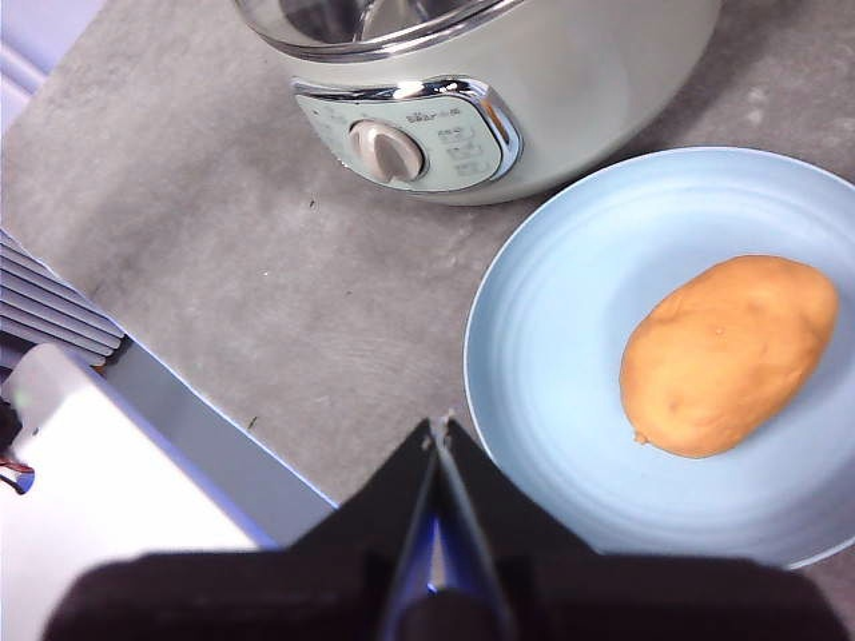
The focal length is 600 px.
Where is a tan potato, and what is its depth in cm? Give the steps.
Location: (728, 347)
Opposite edges: (634, 424), (822, 273)
Span in the image = sqrt((822 - 634)**2 + (424 - 273)**2) = 241 px
Physical span ~ 9.2 cm
Depth = focal length * physical span / span in the image = 600 * 9.2 / 241 = 22.9 cm
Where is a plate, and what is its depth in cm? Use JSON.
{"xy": [568, 287], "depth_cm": 32.0}
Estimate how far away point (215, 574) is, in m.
0.055
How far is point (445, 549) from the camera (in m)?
0.112
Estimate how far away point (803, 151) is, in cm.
30.3
